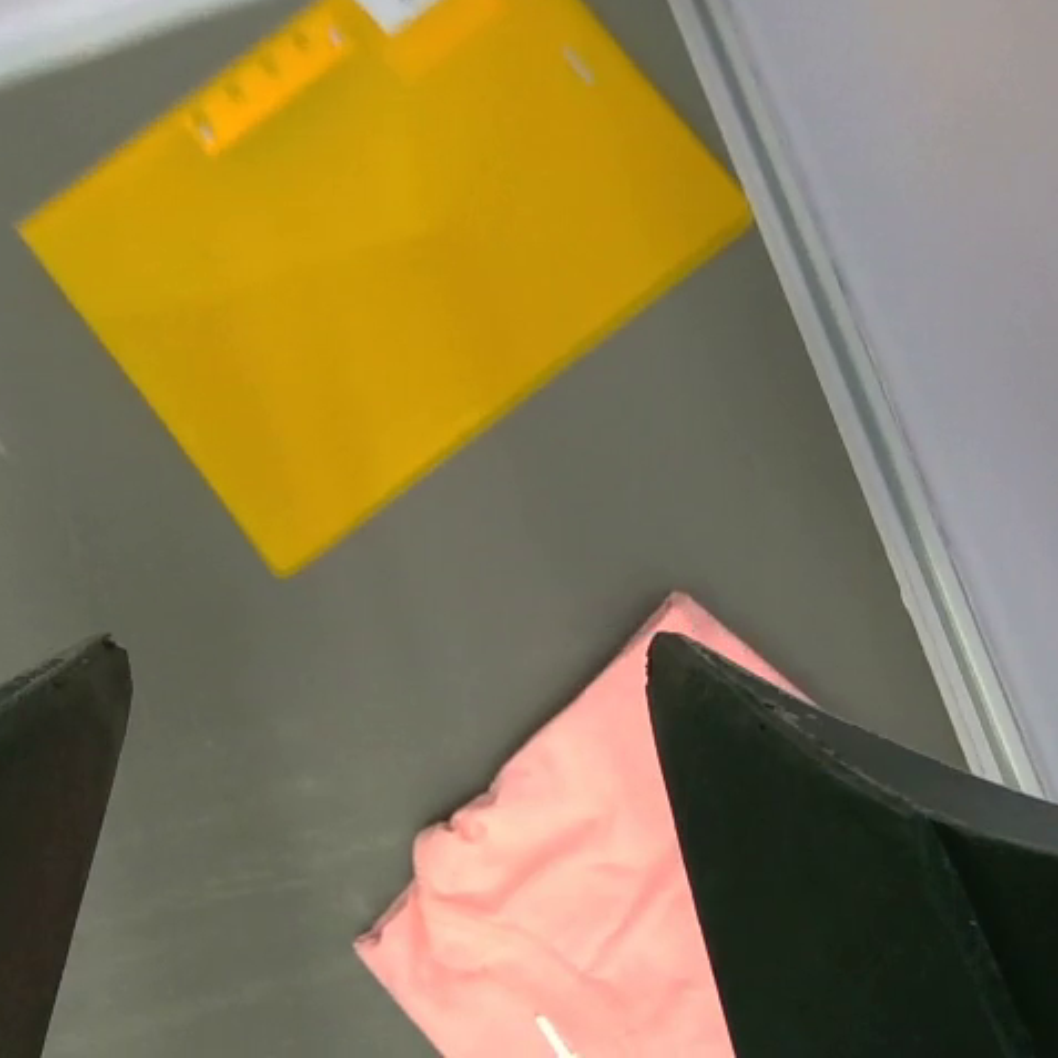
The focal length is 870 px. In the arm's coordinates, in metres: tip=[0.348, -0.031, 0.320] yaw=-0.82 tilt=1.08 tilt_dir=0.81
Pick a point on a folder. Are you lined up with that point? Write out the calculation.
Folder: pixel (387, 260)
Going straight down, the gripper lands at: (453, 692)
Gap right in the picture ~ -0.034 m
Gap up in the picture ~ 0.232 m
Picture right, in the arm's axes = (cos(yaw), sin(yaw)) = (cos(-0.82), sin(-0.82)) = (0.682, -0.731)
Picture up, in the arm's axes = (-sin(yaw), cos(yaw)) = (0.731, 0.682)
Move = gap right * picture right + gap up * picture up = -0.034 * (0.682, -0.731) + 0.232 * (0.731, 0.682) = (0.146, 0.183) m
Goal = tip + move = (0.348, -0.031) + (0.146, 0.183) = (0.494, 0.152) m
Distance to move = sqrt(0.146**2 + 0.183**2) = 0.234 m
Lined up (within 0.02 m)? 0.234 >= 0.02, so no
